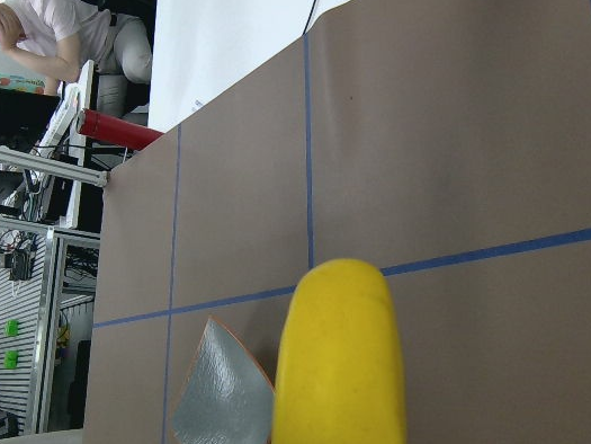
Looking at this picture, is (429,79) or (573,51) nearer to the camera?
(573,51)

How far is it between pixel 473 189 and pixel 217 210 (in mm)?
495

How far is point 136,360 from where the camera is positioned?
101.6cm

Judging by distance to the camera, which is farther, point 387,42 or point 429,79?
point 387,42

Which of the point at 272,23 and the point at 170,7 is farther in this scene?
the point at 170,7

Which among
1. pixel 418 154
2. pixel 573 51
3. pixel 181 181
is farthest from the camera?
pixel 181 181

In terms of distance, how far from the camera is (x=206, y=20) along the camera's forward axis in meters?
1.372

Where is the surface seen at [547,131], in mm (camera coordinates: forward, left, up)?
(522, -251, 90)

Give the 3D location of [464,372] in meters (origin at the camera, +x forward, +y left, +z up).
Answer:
(0.531, -0.173, -0.154)

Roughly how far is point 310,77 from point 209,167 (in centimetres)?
27.8

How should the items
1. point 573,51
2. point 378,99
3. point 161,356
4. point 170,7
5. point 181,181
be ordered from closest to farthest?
1. point 573,51
2. point 378,99
3. point 161,356
4. point 181,181
5. point 170,7

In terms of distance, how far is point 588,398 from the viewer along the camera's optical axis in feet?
1.456

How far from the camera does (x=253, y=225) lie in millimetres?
846

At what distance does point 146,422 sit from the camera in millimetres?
954

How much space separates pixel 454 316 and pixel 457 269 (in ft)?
0.162

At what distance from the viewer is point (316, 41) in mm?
805

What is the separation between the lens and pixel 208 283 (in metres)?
0.909

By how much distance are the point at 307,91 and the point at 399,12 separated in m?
0.184

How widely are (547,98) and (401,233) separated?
0.212 metres

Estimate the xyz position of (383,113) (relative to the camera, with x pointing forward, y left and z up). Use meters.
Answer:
(0.690, -0.116, 0.144)

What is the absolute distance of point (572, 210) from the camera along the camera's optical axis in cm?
48.6

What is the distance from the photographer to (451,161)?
59.7cm

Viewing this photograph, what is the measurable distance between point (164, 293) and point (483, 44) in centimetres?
70.2
